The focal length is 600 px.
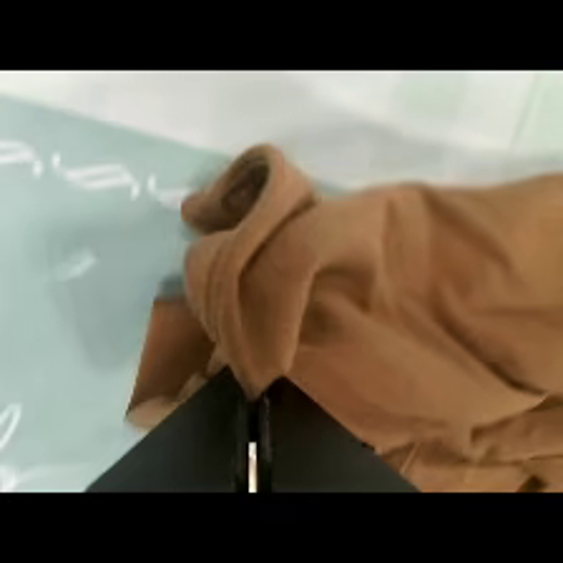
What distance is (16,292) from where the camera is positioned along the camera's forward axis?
22.3 centimetres

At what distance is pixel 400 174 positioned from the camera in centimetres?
28.3

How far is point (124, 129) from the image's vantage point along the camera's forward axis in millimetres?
223

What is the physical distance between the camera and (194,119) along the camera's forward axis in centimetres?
23.3

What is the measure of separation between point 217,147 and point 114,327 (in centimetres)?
8.4

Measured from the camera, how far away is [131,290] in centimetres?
24.2

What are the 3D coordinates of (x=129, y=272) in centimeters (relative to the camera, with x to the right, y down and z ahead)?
(-5.3, -0.7, 23.9)

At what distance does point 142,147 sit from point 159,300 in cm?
6.1

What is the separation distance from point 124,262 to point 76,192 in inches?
1.29

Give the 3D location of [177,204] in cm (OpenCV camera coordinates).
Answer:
(-3.4, -3.4, 24.0)

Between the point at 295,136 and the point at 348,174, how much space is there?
3.2cm

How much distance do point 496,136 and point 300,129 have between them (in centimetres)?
11.2

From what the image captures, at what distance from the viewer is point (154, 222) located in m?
0.24

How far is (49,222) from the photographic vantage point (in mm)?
221

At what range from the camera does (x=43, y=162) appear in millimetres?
214

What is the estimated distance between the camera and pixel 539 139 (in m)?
0.31

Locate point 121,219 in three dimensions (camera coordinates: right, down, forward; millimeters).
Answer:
(-54, -27, 232)

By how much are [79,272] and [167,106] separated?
7.1 cm
